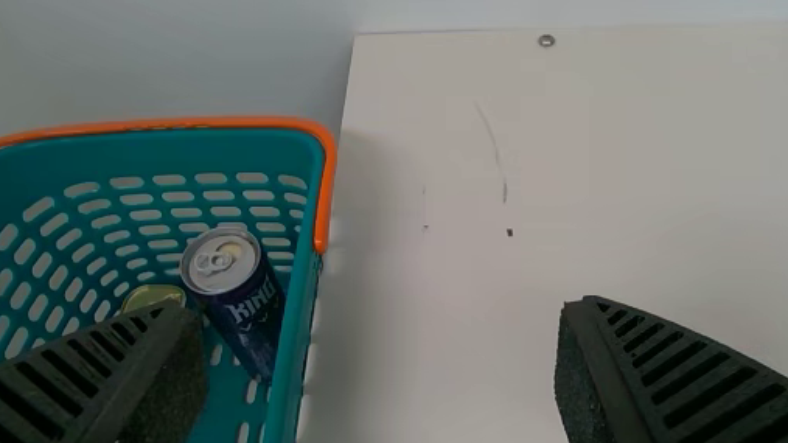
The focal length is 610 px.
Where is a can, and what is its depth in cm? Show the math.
Location: (249, 299)
Opposite edges: (213, 323), (275, 276)
Size in pixels = sqrt((275 - 213)^2 + (323 - 276)^2) = 78 px
Actual size: about 5.2 cm
Depth = focal length * actual size / size in pixels = 610 * 5.2 / 78 = 40.7 cm
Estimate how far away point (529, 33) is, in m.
0.531
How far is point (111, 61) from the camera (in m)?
0.577
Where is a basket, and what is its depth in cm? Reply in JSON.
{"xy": [291, 350], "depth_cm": 30.8}
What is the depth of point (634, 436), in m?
0.084
